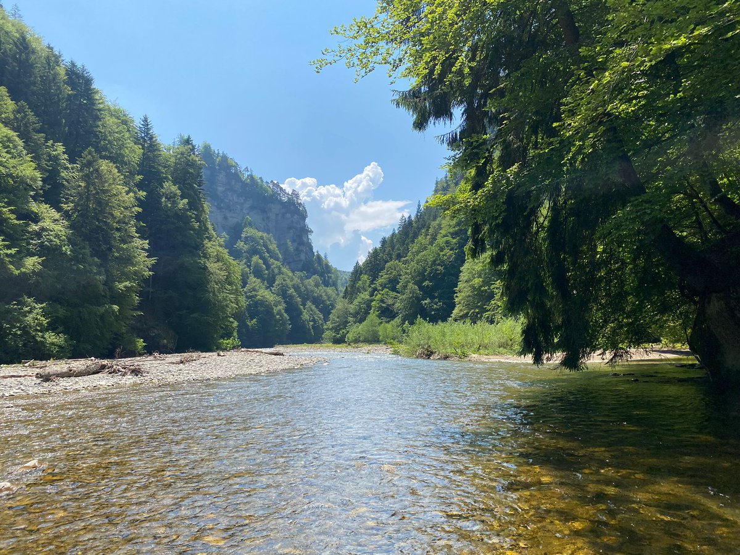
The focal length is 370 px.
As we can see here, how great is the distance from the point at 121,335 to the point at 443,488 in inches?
1417

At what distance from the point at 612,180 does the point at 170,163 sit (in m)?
63.1

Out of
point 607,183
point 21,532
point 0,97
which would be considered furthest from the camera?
point 0,97

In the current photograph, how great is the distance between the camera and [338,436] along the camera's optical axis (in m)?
7.62

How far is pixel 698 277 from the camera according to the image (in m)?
7.59

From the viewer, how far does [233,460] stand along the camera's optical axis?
620cm

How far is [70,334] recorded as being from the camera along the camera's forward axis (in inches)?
1054

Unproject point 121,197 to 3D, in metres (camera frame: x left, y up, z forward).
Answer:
(22.62, 7.32, 33.97)

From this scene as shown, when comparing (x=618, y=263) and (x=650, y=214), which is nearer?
(x=650, y=214)

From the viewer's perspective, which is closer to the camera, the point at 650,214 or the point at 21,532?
the point at 21,532

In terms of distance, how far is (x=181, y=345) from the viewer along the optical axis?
45.2 metres

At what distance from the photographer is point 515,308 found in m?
10.6

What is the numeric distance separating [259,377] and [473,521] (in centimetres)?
1752

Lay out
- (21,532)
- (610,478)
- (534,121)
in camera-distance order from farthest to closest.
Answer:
(534,121) > (610,478) > (21,532)

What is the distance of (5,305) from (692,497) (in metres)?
30.6

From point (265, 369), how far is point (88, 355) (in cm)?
1426

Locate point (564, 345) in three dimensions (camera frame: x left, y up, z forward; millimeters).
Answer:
(-5085, -1781, 9766)

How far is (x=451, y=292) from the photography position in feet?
259

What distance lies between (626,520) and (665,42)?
6.23 metres

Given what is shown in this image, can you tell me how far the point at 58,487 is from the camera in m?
5.09

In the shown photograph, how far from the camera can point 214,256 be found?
54344 mm

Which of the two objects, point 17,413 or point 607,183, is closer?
point 607,183

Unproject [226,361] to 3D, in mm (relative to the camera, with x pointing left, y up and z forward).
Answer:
(11619, -6771, 30281)
